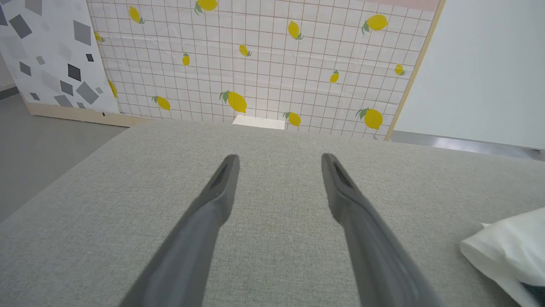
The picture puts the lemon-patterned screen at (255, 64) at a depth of 79.5 centimeters.
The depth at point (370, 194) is 26.2 centimeters.
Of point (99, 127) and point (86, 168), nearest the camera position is point (86, 168).
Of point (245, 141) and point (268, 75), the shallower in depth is point (245, 141).
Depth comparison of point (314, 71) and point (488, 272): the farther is point (314, 71).
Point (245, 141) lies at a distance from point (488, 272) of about 32.7 centimeters.
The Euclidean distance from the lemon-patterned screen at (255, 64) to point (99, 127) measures 83.8 centimeters.
